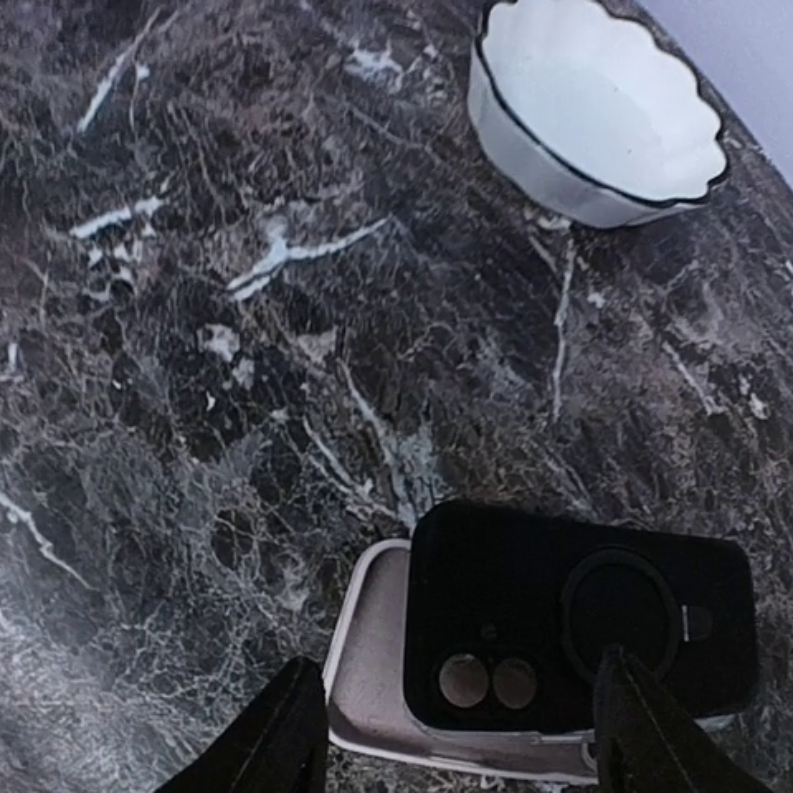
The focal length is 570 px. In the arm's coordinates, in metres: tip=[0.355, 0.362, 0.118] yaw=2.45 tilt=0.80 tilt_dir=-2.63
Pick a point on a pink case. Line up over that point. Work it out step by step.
Pink case: pixel (369, 669)
Spot straight below the gripper: (364, 627)
Offset right in the picture ~ 0.002 m
Offset up in the picture ~ -0.015 m
Picture right, in the arm's axes = (cos(yaw), sin(yaw)) = (cos(2.45), sin(2.45)) = (-0.770, 0.638)
Picture up, in the arm's axes = (-sin(yaw), cos(yaw)) = (-0.638, -0.770)
Move = offset right * picture right + offset up * picture up = 0.002 * (-0.770, 0.638) + (-0.015) * (-0.638, -0.770) = (0.008, 0.013) m
Goal = tip + move = (0.355, 0.362) + (0.008, 0.013) = (0.363, 0.375) m
Length of the move = sqrt(0.008**2 + 0.013**2) = 0.015 m
Already lined up (within 0.02 m)? 0.015 < 0.02, so yes
